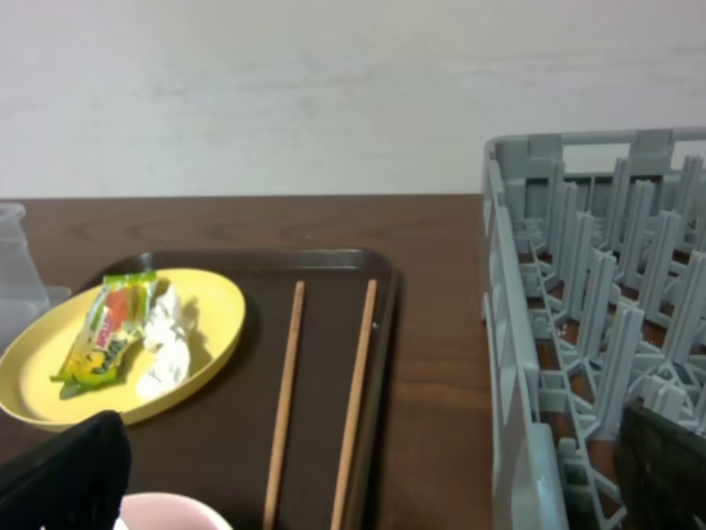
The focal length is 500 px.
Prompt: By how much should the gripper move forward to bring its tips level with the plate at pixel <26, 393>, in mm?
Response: Approximately 213 millimetres

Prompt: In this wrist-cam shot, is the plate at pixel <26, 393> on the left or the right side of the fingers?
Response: Left

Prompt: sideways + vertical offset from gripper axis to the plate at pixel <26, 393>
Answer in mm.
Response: Left: 245 millimetres, then down: 157 millimetres

